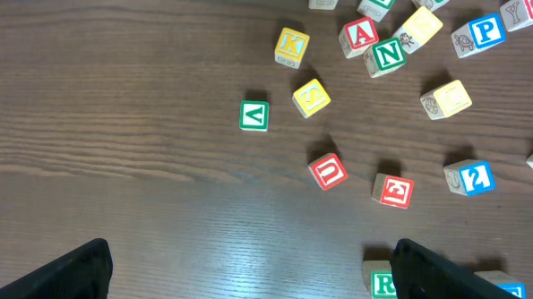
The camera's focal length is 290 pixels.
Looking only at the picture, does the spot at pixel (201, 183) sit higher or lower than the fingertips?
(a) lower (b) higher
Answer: (b)
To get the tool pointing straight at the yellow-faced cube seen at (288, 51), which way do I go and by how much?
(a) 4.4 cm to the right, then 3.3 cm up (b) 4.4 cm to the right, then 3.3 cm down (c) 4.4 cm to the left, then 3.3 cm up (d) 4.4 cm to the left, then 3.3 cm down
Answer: (a)
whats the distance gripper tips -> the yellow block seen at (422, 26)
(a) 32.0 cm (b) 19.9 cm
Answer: (a)
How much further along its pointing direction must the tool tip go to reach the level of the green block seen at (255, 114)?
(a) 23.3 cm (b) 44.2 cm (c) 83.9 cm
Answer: (a)
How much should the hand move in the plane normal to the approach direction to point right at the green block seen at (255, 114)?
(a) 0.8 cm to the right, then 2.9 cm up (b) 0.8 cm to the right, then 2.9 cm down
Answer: (b)
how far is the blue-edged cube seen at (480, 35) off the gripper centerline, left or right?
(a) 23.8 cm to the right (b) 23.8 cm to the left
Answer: (a)
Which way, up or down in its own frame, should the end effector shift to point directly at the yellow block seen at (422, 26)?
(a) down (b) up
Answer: (b)
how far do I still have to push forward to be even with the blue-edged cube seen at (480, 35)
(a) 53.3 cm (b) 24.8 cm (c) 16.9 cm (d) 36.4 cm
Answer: (b)
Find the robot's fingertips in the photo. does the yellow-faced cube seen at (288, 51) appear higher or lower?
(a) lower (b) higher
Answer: (b)
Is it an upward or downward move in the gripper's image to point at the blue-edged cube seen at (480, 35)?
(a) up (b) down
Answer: (a)
